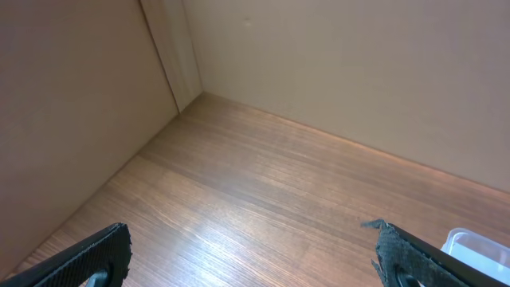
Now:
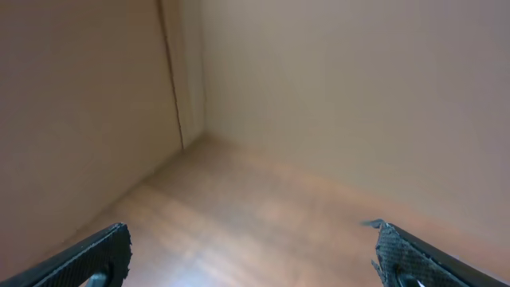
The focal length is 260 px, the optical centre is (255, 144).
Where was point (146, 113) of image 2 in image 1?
[126, 78]
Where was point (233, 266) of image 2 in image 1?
[235, 241]
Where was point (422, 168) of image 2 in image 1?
[456, 120]
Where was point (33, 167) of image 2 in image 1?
[0, 153]
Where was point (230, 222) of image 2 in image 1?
[231, 191]
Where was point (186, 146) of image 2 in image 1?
[182, 110]
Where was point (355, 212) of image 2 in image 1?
[371, 173]
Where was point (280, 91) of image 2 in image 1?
[279, 36]
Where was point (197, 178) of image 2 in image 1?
[194, 144]
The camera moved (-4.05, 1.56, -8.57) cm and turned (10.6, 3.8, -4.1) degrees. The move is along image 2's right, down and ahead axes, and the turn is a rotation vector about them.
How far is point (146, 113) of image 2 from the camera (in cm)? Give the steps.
In image 1: (126, 78)
Lens distortion: small
With the camera's turn undone = (126, 78) rotated by (-10.6, -3.8, 4.1) degrees = (112, 116)
Parallax in x = 112 - 146 = -34 px
Pixels from centre = 112 - 255 = -143 px
Depth = (focal length * move right - pixels from centre * move ahead) / parallax = (260 * (-4.05) - (-143) * (-8.57)) / (-34) = (-1053 - 1225.51) / (-34) = -2278.51 / (-34) = 67.0 cm
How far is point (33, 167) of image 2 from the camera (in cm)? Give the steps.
In image 1: (0, 153)
Lens distortion: small
With the camera's turn undone = (0, 153) rotated by (-10.6, -3.8, 4.1) degrees = (-43, 184)
Parallax in x = -43 - 33 = -76 px
Pixels from centre = -43 - 255 = -298 px
Depth = (focal length * move right - pixels from centre * move ahead) / parallax = (260 * (-4.05) - (-298) * (-8.57)) / (-76) = (-1053 - 2553.86) / (-76) = -3606.86 / (-76) = 47.5 cm
